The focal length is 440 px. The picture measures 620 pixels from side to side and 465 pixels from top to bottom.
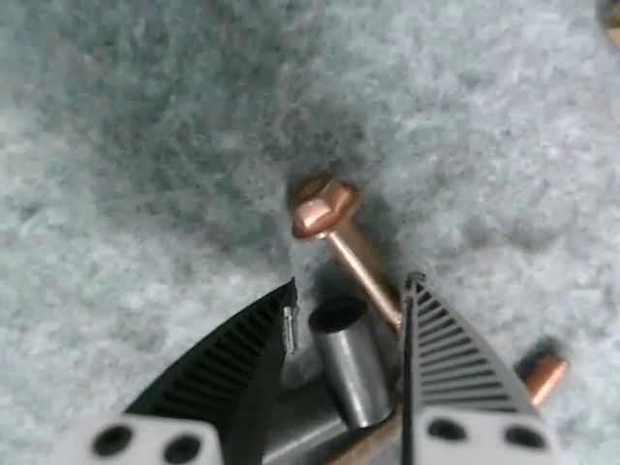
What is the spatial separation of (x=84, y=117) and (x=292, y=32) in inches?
2.12

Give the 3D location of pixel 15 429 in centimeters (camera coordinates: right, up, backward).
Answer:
(-8.6, -5.7, -12.7)

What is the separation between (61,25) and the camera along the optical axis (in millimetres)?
99

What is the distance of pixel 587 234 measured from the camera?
0.133m

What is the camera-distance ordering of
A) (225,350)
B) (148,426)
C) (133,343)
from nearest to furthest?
(148,426) < (225,350) < (133,343)

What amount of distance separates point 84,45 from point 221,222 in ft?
0.170

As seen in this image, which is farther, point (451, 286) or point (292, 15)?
point (451, 286)

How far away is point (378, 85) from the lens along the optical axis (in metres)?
0.112

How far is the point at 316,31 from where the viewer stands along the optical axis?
0.106 m

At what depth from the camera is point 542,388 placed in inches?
5.52

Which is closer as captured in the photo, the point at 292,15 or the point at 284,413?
the point at 292,15

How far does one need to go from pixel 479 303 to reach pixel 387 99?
6.8 centimetres

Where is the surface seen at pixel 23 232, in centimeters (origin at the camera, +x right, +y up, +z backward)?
(-7.2, 0.0, -11.1)

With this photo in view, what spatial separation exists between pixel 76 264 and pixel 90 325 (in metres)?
0.018

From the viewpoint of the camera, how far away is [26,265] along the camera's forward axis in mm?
114

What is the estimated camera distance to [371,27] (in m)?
0.108

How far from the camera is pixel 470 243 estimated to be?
0.128 meters
